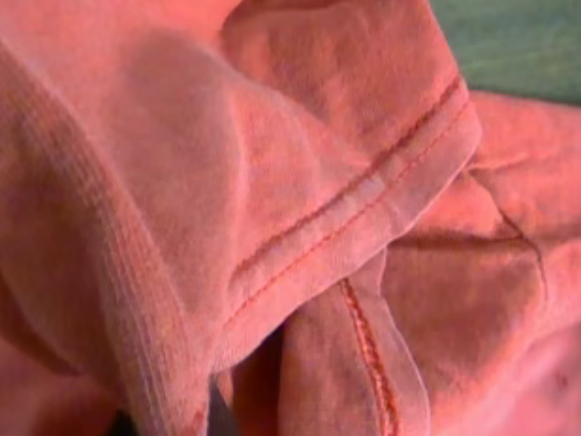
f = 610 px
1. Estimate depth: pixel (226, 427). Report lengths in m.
0.075 m.
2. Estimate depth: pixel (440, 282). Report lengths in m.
0.147 m.
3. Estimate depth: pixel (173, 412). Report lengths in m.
0.072 m.
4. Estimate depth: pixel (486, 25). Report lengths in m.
0.193 m.
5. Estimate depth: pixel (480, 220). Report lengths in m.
0.155 m.
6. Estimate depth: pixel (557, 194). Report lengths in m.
0.170 m.
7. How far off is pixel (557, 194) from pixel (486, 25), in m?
~0.057 m
